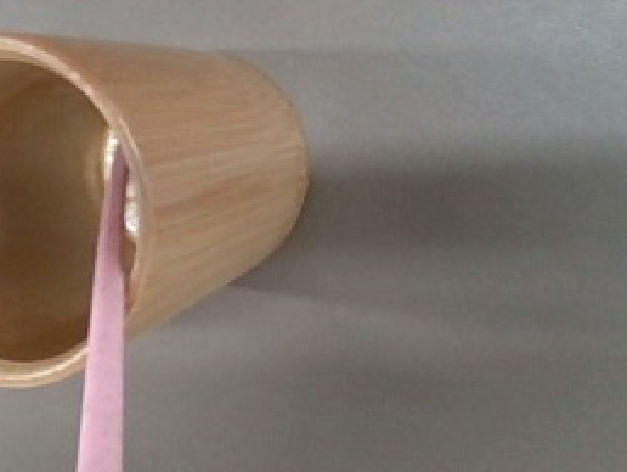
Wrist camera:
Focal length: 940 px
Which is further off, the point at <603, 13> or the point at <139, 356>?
the point at <139, 356>

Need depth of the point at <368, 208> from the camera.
0.312 m

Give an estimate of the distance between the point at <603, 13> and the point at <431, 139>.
0.061 m

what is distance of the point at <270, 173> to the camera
0.278 m

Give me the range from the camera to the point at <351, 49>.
0.305 m

